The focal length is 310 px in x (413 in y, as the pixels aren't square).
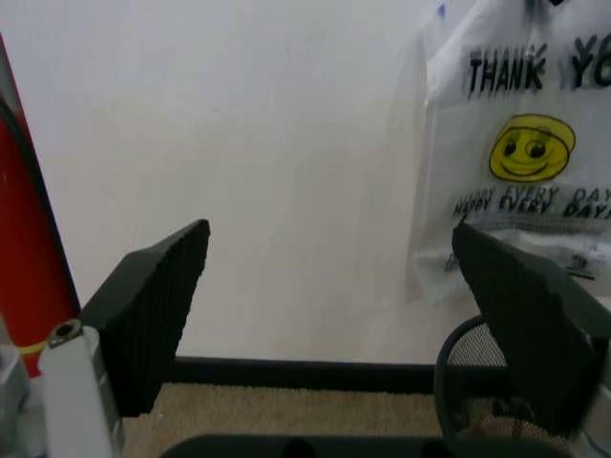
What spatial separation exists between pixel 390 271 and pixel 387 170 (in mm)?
136

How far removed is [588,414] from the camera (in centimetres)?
7.3

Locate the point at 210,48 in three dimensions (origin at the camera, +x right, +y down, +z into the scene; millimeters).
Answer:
(-142, -201, 461)

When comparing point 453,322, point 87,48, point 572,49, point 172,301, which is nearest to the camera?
point 172,301

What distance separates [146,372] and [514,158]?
521 millimetres

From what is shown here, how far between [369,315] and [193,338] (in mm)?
349

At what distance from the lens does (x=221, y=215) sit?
53.7cm

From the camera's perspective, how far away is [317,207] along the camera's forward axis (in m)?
0.52

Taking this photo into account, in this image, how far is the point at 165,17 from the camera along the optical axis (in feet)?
1.49

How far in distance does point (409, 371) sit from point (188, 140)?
50.8cm

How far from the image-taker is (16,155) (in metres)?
0.54

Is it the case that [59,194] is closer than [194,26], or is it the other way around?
[194,26]

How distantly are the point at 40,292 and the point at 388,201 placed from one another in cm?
66.6

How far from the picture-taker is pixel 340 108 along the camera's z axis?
18.58 inches

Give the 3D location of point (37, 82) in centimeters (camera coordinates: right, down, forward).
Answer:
(-43.1, -17.6, 49.6)

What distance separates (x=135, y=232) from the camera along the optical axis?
1.840 feet

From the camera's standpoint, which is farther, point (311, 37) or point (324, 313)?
point (324, 313)

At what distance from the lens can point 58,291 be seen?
613 mm

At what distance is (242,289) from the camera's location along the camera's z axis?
577 mm

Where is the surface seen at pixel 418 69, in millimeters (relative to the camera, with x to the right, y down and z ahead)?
(162, -172, 448)

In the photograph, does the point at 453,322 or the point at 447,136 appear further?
the point at 453,322

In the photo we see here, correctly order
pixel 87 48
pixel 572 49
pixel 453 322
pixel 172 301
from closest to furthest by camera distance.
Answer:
pixel 172 301 → pixel 572 49 → pixel 87 48 → pixel 453 322

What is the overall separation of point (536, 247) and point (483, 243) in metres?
0.46
